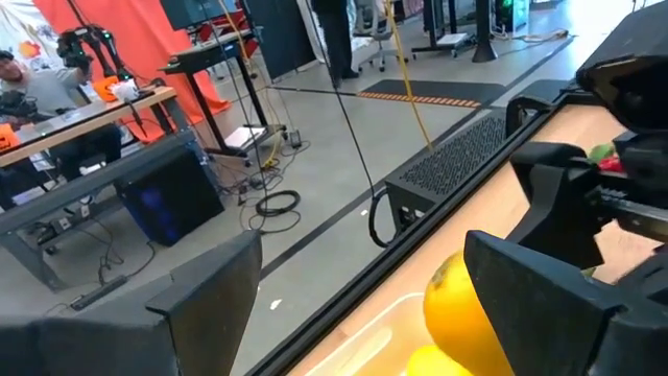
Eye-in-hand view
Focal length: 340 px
Under 200 mm from the camera, pixel (x=625, y=241)? Answer: nope
If I'm looking through this camera, how far away is pixel (x=291, y=135) in mm? Answer: roughly 3250 mm
i need the depth for pixel (x=544, y=71)
[mm] Answer: roughly 3050 mm
At what distance from the camera does pixel (x=17, y=292) appear in mm? Answer: roughly 2201 mm
Which one's further back, pixel (x=362, y=333) or pixel (x=499, y=244)? Answer: pixel (x=362, y=333)
